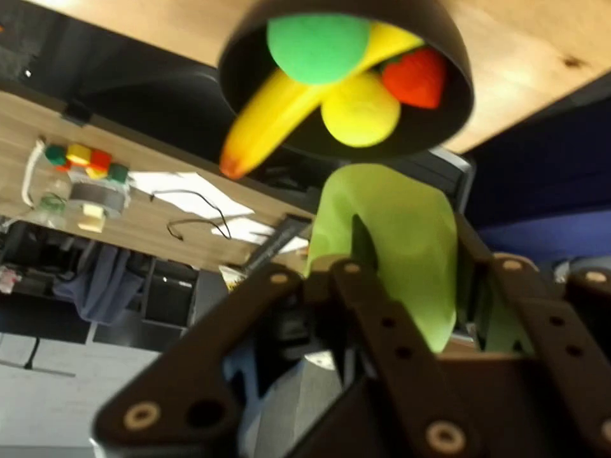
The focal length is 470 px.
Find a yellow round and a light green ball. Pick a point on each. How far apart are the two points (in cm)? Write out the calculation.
Yellow round: pixel (363, 111), depth ≈ 33.9 cm
Light green ball: pixel (404, 217), depth ≈ 15.5 cm
Difference in the image plane ≈ 8.3 cm
Depth difference = 33.9 − 15.5 = 18.4 cm
Straight-line distance = √(difference in the image plane² + depth difference²) = √(8.3² + 18.4²) = 20.2 cm
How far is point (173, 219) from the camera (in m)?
1.234
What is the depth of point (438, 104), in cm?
33.4
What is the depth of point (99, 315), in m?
4.066
